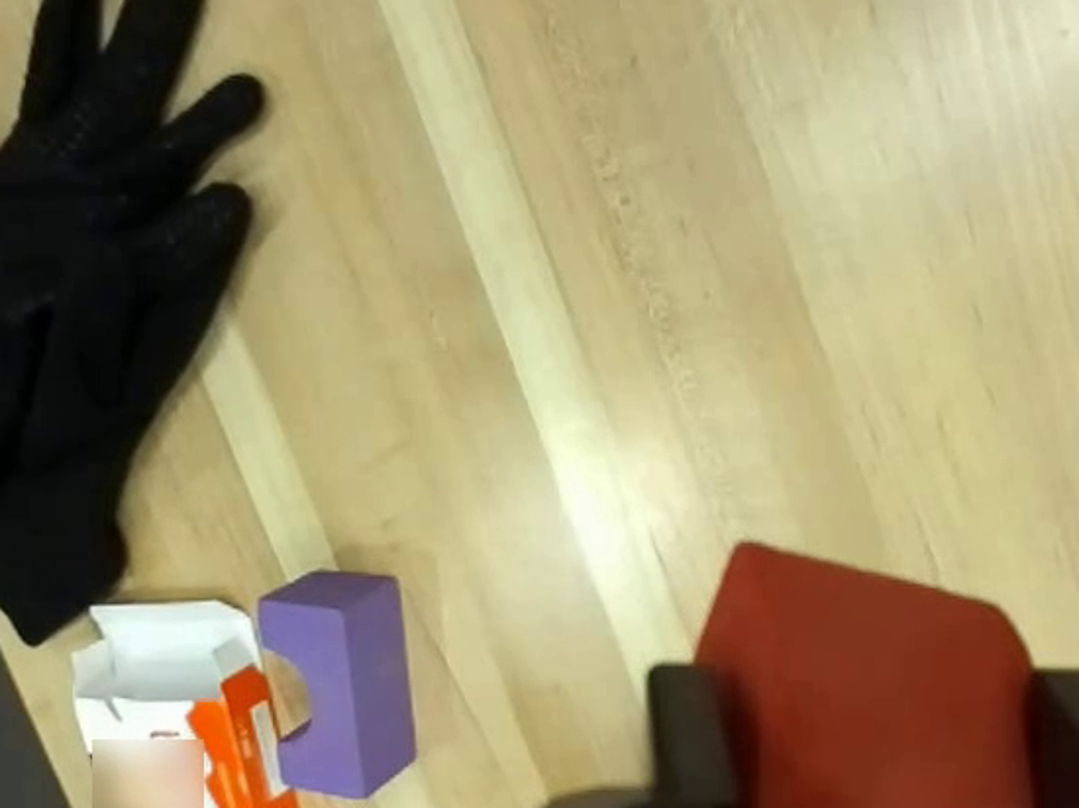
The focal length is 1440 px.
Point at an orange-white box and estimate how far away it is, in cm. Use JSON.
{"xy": [173, 699], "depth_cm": 57.6}
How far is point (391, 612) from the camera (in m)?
0.539
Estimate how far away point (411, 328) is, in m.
0.501
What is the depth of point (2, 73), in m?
0.545
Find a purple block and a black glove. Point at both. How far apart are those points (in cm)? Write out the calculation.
Purple block: at (330, 620), depth ~ 51.3 cm
Black glove: at (59, 253), depth ~ 51.9 cm
Gap in the image plane ~ 16.5 cm
Depth gap = 51.9 - 51.3 = 0.6 cm
Distance = sqrt(gap in the image plane**2 + depth gap**2) = sqrt(16.5**2 + 0.6**2) = 16.5 cm
